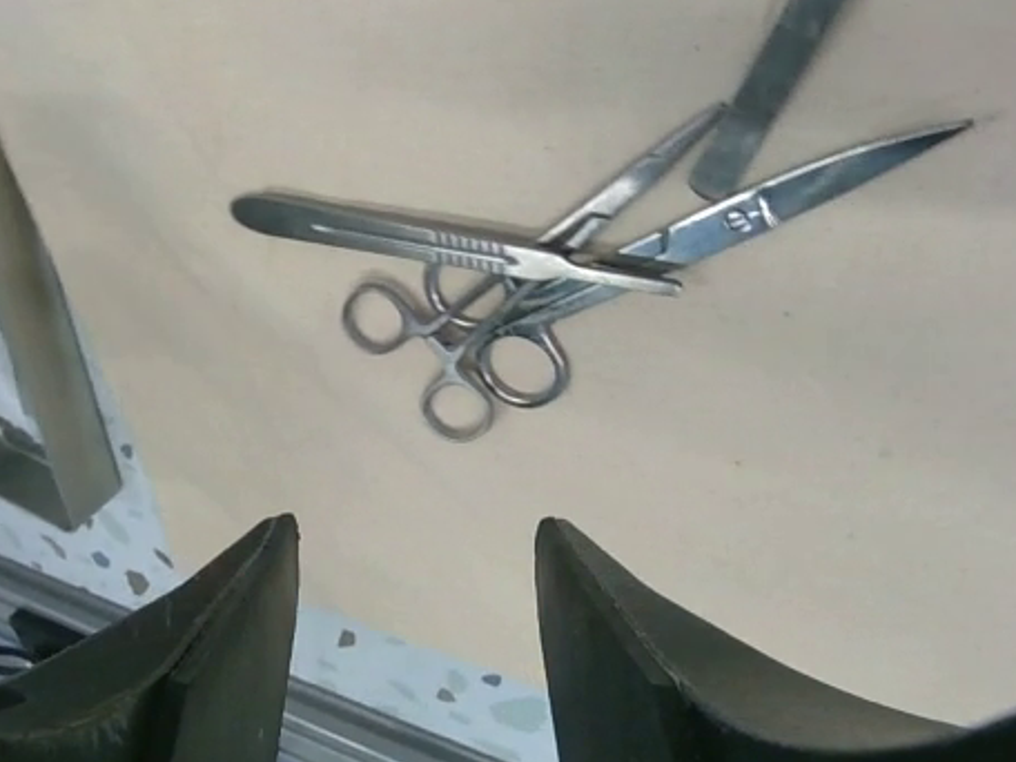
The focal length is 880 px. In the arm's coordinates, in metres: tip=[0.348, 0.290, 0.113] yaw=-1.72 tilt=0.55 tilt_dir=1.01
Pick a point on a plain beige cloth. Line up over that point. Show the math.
Plain beige cloth: at (847, 448)
Spot straight below the gripper: (610, 289)
Gap right in the image ~ 0.063 m
Gap up in the image ~ -0.031 m
Image right, in the arm's axes = (cos(yaw), sin(yaw)) = (cos(-1.72), sin(-1.72)) = (-0.149, -0.989)
Image up, in the arm's axes = (-sin(yaw), cos(yaw)) = (0.989, -0.149)
Move = gap right * image right + gap up * image up = 0.063 * (-0.149, -0.989) + (-0.031) * (0.989, -0.149) = (-0.040, -0.058) m
Target = tip + move = (0.348, 0.290) + (-0.040, -0.058) = (0.308, 0.232) m
Distance to move = sqrt((-0.040)**2 + (-0.058)**2) = 0.070 m
Lined up before moving (within 0.02 m)? 0.070 >= 0.02, so no
